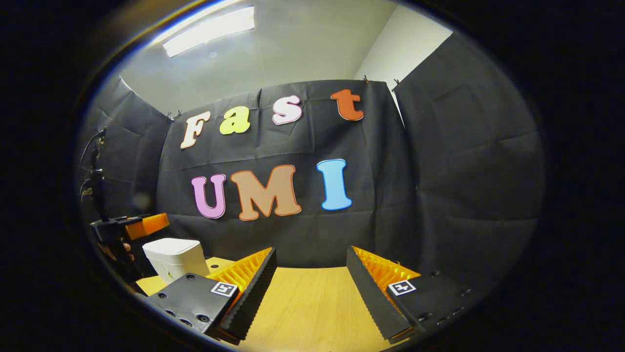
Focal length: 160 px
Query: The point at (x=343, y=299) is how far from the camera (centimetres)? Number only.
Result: 42.7
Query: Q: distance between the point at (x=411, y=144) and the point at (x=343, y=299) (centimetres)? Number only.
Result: 90.1
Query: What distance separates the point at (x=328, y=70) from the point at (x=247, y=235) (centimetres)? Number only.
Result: 234.0
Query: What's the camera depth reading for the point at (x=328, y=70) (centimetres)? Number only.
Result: 157.8
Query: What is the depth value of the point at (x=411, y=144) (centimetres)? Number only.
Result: 72.0
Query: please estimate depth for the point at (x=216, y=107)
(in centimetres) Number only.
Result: 87.3
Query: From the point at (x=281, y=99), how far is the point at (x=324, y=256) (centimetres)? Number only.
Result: 105.8
